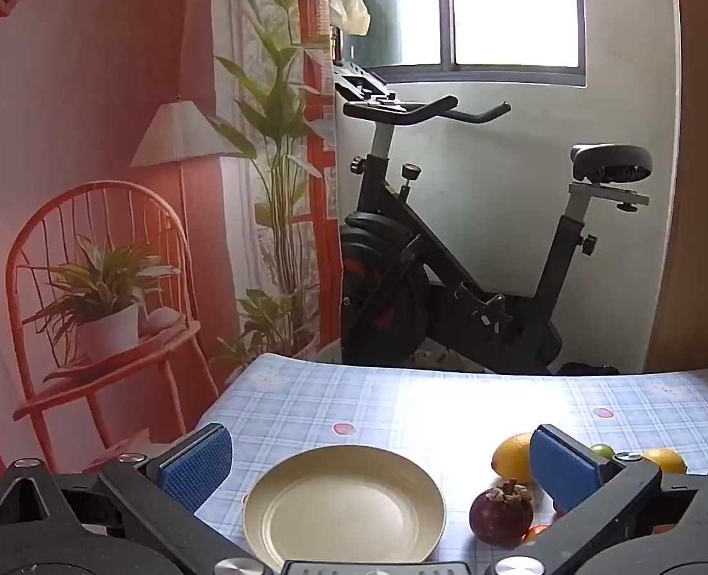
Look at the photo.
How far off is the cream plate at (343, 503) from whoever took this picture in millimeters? about 420 mm
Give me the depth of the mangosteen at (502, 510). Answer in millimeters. about 330 mm
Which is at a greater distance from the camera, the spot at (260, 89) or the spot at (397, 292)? the spot at (397, 292)
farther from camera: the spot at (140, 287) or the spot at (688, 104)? the spot at (140, 287)
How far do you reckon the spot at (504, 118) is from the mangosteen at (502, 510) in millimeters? about 1032 mm
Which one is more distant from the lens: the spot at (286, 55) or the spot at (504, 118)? the spot at (504, 118)
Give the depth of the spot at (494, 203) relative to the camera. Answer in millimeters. about 1209 mm
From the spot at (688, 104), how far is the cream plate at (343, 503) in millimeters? about 651 mm
